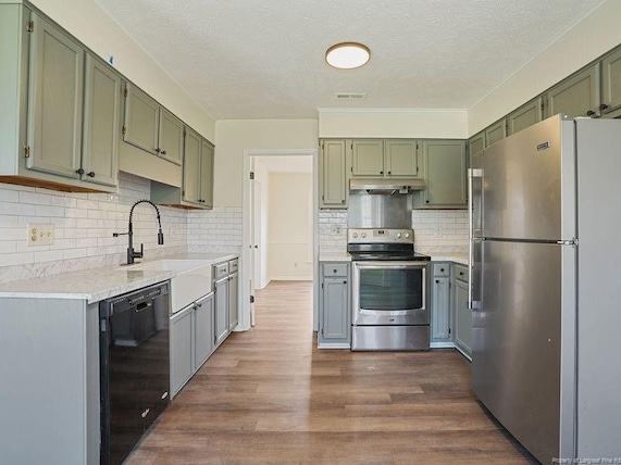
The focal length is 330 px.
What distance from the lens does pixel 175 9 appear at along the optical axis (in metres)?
1.97

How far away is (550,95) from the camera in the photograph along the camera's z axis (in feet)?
7.30

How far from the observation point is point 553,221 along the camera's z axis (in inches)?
57.7

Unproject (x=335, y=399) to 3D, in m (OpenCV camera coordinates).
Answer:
(0.18, 1.17, 2.31)

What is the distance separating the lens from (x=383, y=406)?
86.9 inches

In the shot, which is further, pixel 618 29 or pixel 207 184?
pixel 207 184

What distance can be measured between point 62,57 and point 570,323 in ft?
8.74

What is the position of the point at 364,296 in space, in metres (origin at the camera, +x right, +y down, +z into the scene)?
(0.53, 0.62, 3.20)

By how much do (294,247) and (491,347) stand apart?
5831 millimetres

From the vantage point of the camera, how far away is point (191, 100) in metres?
3.25

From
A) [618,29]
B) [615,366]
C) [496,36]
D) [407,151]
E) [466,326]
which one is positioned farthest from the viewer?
[407,151]

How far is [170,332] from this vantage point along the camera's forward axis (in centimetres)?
211

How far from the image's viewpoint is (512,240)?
1734mm

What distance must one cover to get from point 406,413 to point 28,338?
6.77 feet

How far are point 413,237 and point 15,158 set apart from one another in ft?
11.1

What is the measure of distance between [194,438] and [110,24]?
2.50m

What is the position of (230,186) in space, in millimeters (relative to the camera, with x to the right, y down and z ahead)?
(-935, -540, 3902)

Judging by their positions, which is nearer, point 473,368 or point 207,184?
point 473,368

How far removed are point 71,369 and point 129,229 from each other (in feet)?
4.31

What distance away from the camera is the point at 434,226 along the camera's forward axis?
3.77 metres

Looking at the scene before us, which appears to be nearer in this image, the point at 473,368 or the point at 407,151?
the point at 473,368

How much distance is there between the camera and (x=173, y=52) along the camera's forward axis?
8.01 feet

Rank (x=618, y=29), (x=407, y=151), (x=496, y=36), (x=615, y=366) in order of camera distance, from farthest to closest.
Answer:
(x=407, y=151) → (x=496, y=36) → (x=618, y=29) → (x=615, y=366)
